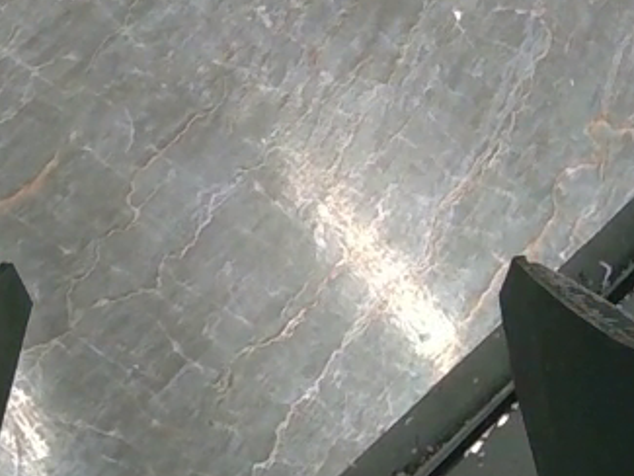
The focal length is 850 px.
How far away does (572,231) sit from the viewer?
16.21 inches

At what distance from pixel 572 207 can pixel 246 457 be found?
0.633 ft

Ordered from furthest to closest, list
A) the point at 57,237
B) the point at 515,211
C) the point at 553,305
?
the point at 515,211, the point at 57,237, the point at 553,305

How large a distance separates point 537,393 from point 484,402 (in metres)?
0.274

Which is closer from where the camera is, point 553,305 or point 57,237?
point 553,305

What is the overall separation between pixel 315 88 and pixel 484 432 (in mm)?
174

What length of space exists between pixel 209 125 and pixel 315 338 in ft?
0.342

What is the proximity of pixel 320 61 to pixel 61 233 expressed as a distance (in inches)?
5.44

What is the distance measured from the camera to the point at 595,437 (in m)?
0.112

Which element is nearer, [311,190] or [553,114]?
[311,190]

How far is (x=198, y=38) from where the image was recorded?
366mm

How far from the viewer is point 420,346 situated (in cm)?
38.9

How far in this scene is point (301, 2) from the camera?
38.0 cm

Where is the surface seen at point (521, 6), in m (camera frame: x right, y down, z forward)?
(0.100, -0.113, 0.410)

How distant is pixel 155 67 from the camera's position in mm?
361

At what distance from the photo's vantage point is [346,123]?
38.3 centimetres

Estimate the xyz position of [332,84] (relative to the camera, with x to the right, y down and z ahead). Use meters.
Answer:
(0.007, -0.070, 0.382)

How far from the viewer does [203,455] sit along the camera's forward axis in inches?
14.19

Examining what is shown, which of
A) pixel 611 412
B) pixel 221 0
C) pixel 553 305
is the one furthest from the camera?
pixel 221 0

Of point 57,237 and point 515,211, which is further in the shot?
point 515,211

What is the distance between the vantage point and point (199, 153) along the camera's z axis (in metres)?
0.365

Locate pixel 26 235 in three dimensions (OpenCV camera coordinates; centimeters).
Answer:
(-12.1, -0.1, 34.4)

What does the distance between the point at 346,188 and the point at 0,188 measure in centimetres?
14.9
